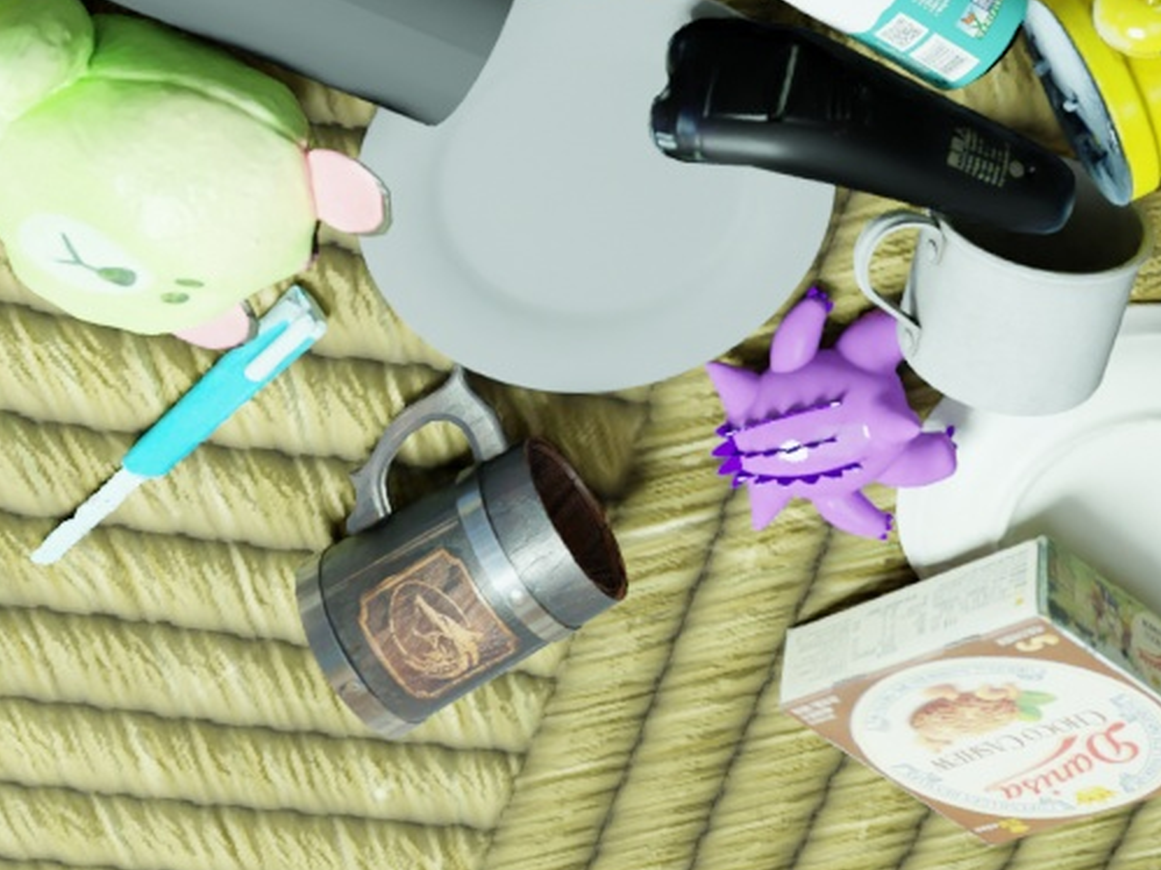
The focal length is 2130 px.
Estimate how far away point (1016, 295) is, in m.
0.752
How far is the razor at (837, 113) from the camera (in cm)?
74.6
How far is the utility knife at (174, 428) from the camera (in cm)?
83.0
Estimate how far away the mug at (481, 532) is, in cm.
84.3
